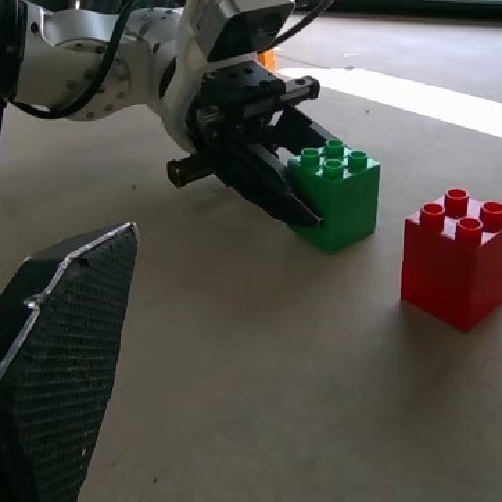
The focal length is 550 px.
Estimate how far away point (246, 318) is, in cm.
21.7
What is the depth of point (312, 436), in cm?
17.0
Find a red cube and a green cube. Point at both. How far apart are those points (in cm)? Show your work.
Red cube: pixel (461, 240), depth ~ 18.5 cm
Green cube: pixel (334, 176), depth ~ 24.2 cm
Offset in the image plane ~ 4.3 cm
Depth offset = 24.2 - 18.5 = 5.7 cm
Distance = sqrt(offset in the image plane**2 + depth offset**2) = sqrt(4.3**2 + 5.7**2) = 7.1 cm
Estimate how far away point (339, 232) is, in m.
0.251
